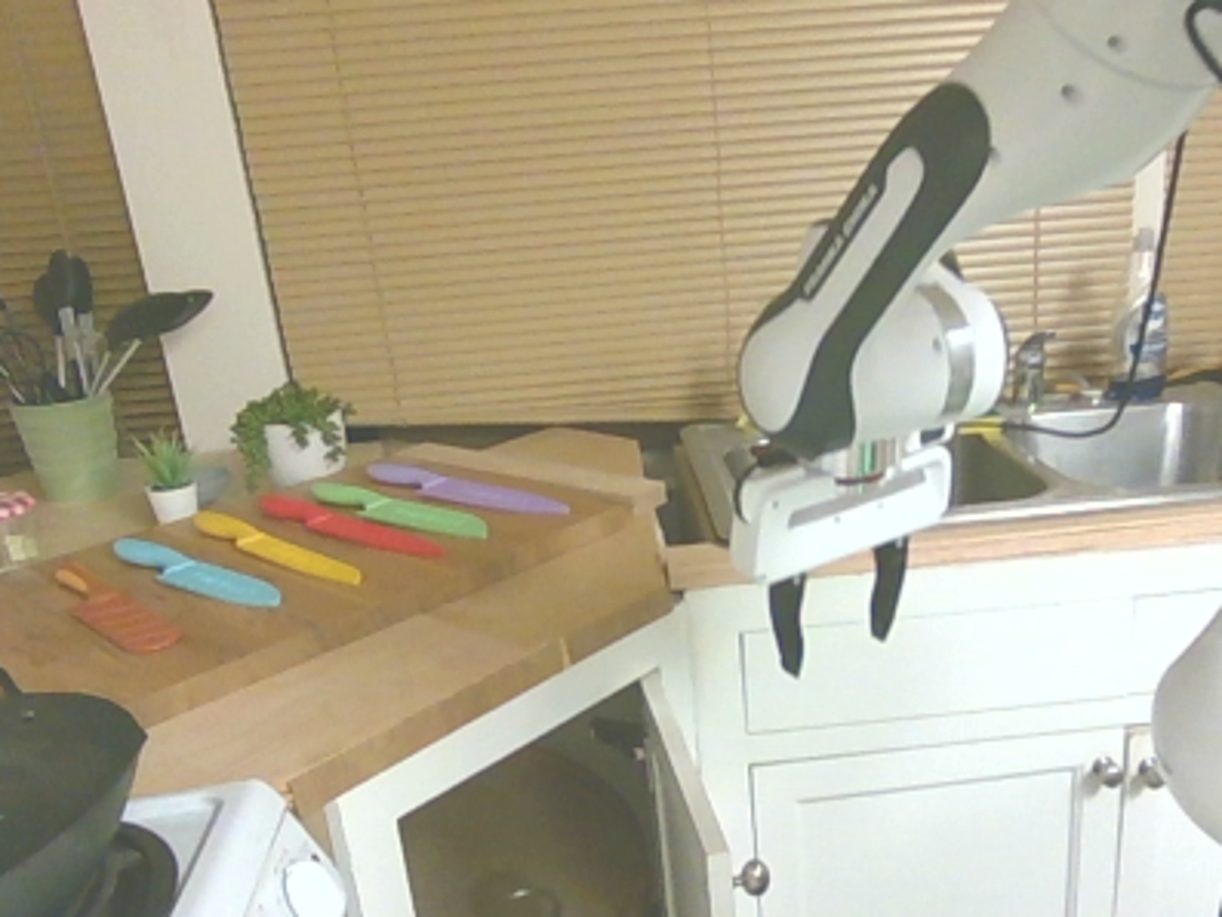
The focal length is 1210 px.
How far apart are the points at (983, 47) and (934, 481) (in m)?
0.401
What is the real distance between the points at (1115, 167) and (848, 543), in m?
0.377
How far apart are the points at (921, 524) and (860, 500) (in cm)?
7.5
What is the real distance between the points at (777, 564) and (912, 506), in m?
0.137
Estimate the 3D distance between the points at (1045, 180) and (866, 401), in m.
0.173
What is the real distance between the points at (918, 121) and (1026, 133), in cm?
5.7
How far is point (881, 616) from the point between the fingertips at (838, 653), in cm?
4.7
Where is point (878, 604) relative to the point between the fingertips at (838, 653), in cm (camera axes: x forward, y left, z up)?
0.2, -3.3, 4.1
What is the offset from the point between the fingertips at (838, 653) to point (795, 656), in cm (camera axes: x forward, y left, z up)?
-3.8, 3.9, 0.0
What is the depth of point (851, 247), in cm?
67.9
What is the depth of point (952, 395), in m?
0.774
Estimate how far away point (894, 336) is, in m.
0.752
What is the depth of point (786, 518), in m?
0.890
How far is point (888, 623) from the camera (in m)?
1.011
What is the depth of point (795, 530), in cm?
90.0
